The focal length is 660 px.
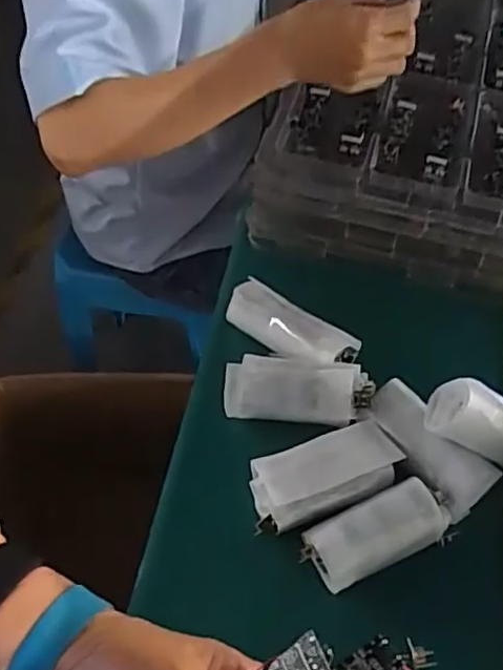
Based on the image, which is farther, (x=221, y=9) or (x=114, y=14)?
(x=221, y=9)

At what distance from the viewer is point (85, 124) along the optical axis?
65.4cm

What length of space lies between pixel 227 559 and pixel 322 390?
192mm

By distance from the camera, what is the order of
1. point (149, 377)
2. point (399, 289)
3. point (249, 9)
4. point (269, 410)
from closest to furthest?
point (269, 410)
point (399, 289)
point (249, 9)
point (149, 377)

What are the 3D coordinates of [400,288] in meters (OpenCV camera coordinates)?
(0.161, -0.049, 0.715)

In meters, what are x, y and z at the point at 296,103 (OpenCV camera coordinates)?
(0.049, -0.237, 0.730)

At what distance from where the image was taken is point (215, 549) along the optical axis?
0.621 metres

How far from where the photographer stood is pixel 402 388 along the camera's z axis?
0.589m

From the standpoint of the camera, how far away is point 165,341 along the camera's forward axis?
63.35 inches

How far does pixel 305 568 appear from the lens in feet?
1.995

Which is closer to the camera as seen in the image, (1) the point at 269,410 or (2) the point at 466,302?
(1) the point at 269,410

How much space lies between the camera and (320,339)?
0.609m

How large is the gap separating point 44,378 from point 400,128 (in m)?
0.683

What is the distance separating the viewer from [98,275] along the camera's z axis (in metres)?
1.110

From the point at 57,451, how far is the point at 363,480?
59.7cm

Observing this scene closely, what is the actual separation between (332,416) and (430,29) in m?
0.538

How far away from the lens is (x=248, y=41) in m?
0.582

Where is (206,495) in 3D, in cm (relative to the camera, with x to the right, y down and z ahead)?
(-4.3, 15.4, 62.9)

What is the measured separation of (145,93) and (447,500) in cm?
44.2

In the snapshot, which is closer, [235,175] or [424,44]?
[424,44]

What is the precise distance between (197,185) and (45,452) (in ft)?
1.440

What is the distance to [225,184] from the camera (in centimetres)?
96.8

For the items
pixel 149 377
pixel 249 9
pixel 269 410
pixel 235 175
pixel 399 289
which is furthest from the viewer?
pixel 149 377
